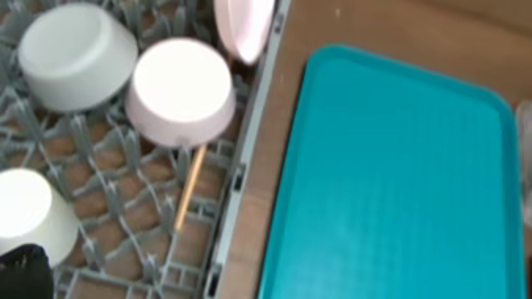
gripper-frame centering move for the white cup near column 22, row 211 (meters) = left by 0.217, down by 0.188
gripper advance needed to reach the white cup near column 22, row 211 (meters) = 0.247
